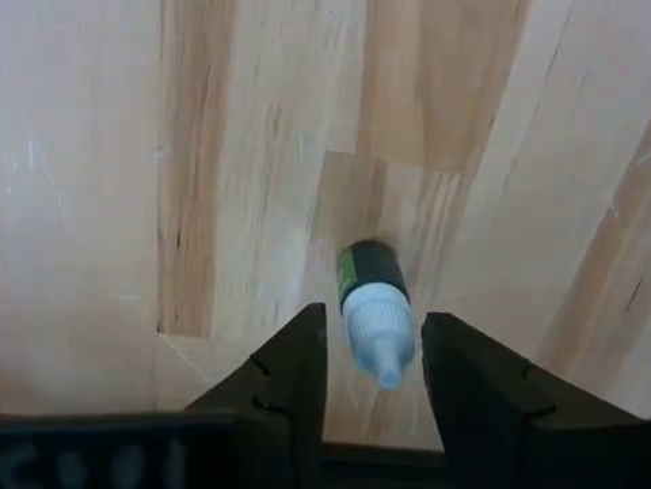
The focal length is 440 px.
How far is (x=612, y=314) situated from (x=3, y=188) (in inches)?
7.65

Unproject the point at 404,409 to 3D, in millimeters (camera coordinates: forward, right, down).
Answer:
(166, 30, 63)

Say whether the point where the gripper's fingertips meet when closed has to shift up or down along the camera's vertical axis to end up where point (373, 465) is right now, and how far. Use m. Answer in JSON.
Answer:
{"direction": "down", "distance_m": 0.066}

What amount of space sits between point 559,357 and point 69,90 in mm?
176

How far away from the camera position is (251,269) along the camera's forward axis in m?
0.136

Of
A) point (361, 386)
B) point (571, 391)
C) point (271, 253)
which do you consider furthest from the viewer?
point (361, 386)

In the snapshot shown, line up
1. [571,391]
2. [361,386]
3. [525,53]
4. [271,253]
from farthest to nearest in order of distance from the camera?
[361,386] > [271,253] > [525,53] > [571,391]

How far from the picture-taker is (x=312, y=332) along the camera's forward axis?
0.288 feet

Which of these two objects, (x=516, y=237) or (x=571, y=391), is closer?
(x=571, y=391)

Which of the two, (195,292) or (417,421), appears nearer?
(195,292)

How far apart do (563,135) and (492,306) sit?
0.058 meters

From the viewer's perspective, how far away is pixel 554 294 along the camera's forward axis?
14.4 cm

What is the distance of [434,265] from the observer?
137 mm

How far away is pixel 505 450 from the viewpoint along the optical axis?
0.063m

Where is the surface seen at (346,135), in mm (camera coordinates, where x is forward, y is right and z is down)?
(118, 6, -29)

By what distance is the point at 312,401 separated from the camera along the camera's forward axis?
69 mm

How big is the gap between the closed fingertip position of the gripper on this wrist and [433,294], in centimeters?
4.0

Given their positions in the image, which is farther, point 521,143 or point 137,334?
point 137,334

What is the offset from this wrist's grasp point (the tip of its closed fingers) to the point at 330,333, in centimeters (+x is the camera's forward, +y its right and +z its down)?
(3.9, -1.2, 1.0)

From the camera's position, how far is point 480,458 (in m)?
0.071

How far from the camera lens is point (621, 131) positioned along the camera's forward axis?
11.9 cm

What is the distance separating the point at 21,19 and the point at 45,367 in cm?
10.7

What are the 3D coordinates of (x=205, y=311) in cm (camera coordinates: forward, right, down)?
(14.3, -3.9, 2.2)

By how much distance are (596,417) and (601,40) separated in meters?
0.098

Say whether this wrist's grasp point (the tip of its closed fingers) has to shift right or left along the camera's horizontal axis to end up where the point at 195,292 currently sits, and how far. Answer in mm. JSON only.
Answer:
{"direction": "left", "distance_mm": 54}

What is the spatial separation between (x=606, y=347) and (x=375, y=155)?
4.48 inches

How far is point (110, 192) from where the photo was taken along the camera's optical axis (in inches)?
4.86
